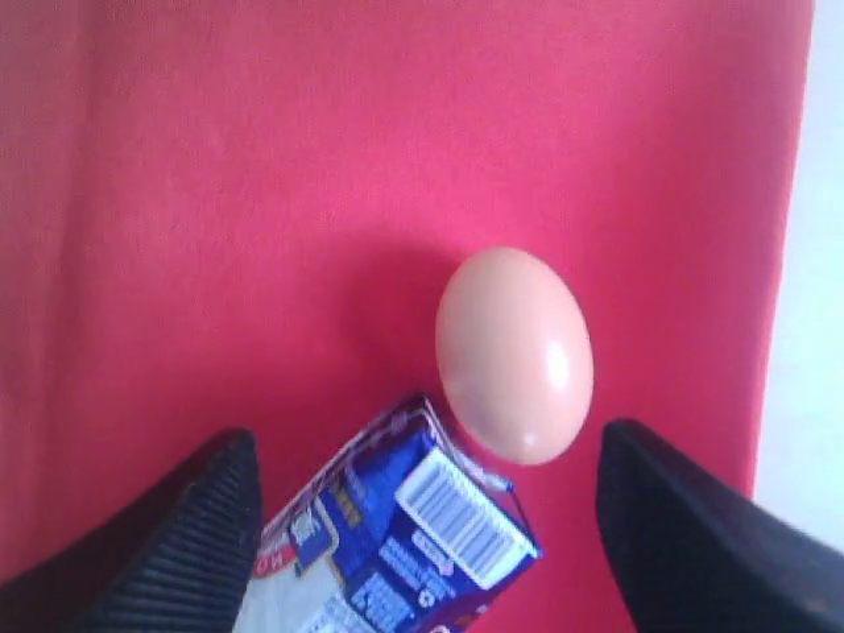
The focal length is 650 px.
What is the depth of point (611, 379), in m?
0.20
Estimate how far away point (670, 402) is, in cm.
19.9
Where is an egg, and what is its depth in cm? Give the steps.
Pixel: (514, 354)
Edges: (496, 248), (532, 466)
Size in pixels = sqrt((532 - 496)^2 + (466 - 248)^2) = 221 px
Actual size ≈ 5.8 cm
Distance from the camera = focal length * actual size / size in pixels = 650 * 5.8 / 221 = 17.1 cm
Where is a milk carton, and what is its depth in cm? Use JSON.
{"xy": [397, 541], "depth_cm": 15.3}
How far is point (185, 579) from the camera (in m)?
0.09
